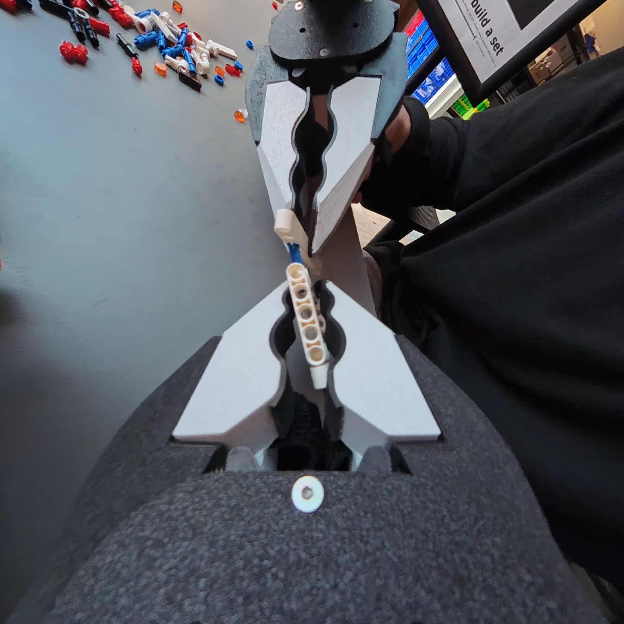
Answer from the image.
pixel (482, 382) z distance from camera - 27.4 centimeters
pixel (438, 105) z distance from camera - 196.0 centimeters
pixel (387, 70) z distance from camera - 14.0 centimeters
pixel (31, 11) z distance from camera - 15.1 centimeters
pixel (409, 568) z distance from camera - 4.1 centimeters
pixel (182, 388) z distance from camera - 7.5 centimeters
